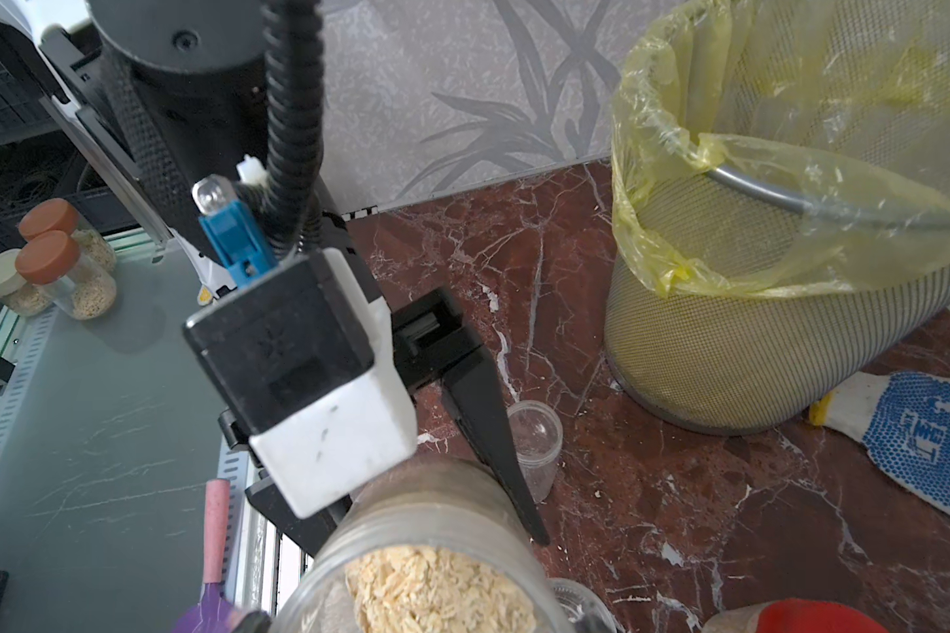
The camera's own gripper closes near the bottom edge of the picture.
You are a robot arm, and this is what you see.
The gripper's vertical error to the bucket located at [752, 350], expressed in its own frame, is 48mm down.
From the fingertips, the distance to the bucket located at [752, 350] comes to 369mm.
